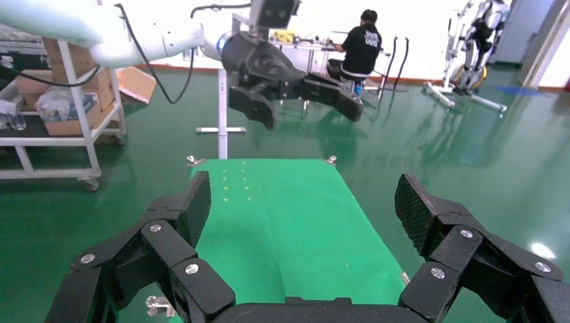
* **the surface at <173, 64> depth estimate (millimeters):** 3367
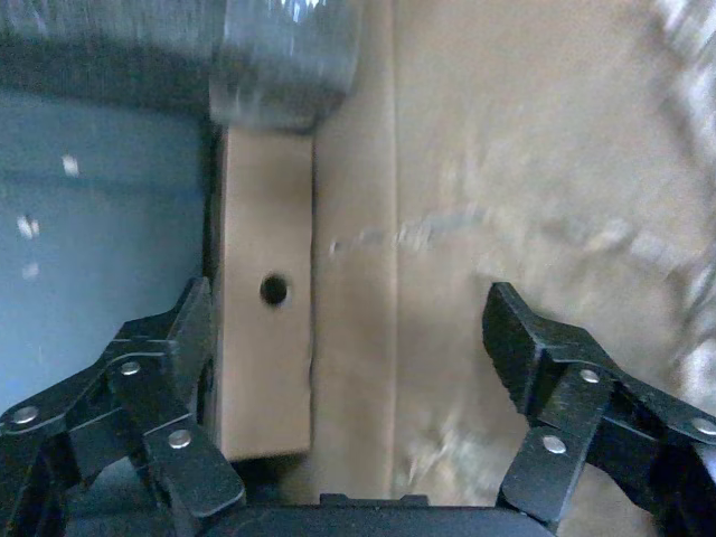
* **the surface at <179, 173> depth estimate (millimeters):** 294
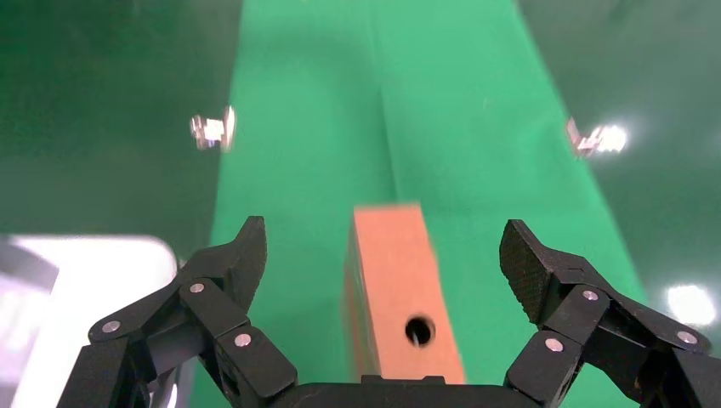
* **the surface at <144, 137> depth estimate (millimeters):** 673
